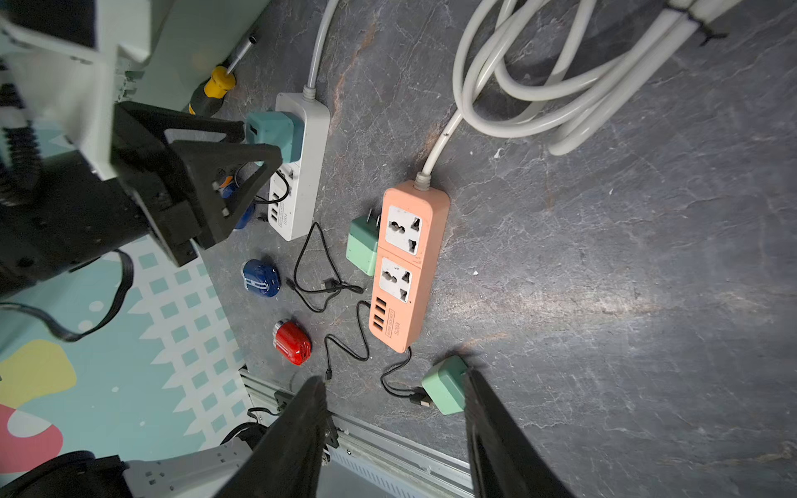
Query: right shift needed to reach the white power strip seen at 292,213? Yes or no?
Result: no
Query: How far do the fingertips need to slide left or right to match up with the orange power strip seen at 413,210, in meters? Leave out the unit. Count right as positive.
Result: +0.016
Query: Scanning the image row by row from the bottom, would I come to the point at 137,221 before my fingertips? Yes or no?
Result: no
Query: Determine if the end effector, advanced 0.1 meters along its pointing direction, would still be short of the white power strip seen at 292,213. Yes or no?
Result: yes
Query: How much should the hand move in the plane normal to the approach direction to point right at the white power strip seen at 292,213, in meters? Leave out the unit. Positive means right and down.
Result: -0.122, +0.033
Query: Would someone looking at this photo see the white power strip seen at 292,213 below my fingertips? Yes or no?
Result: no
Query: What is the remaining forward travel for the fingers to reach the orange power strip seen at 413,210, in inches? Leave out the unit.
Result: 6.0
